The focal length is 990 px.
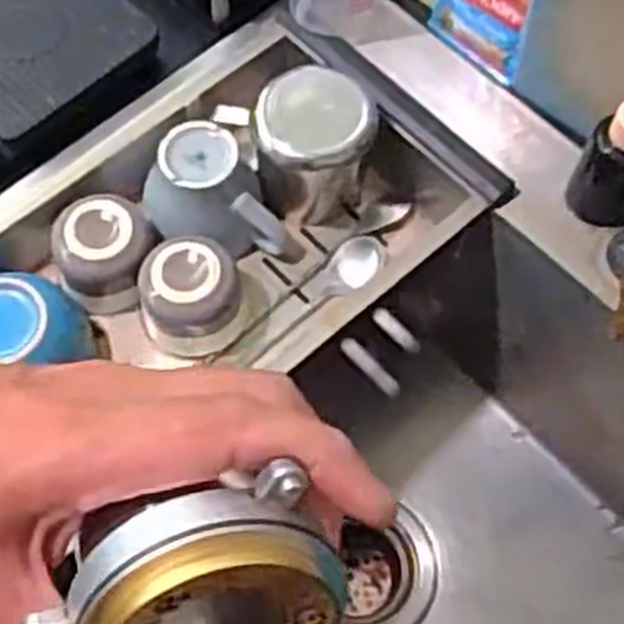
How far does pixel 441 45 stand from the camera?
2.280 ft

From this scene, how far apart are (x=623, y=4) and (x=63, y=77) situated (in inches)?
13.40

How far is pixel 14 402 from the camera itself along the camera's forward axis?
10.34 inches

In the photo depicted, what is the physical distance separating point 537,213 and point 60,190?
0.997 ft

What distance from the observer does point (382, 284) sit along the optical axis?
1.963 feet

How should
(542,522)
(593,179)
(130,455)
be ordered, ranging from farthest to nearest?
(542,522), (593,179), (130,455)

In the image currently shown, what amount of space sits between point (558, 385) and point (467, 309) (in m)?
0.15

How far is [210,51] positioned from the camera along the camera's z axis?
2.214ft

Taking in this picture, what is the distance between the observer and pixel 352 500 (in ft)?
0.82

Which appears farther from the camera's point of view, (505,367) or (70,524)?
(505,367)

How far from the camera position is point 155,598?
23.6cm

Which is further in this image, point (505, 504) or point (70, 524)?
point (505, 504)

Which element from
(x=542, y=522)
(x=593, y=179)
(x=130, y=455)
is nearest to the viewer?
(x=130, y=455)

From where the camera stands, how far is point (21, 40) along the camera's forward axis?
0.64m

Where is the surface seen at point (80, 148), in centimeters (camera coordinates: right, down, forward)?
(-15.1, -10.7, 63.3)

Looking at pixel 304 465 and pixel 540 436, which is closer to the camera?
pixel 304 465

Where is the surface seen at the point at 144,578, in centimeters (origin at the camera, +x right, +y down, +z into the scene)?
(-4.0, 6.4, 23.7)

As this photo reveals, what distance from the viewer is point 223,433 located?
0.808 ft

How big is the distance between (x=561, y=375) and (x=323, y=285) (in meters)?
0.18

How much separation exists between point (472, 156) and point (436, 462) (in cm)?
25.3

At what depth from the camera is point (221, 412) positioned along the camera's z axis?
247 mm

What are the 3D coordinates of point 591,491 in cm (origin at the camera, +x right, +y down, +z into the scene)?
(20.6, 13.3, 75.6)

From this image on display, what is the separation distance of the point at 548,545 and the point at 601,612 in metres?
0.06
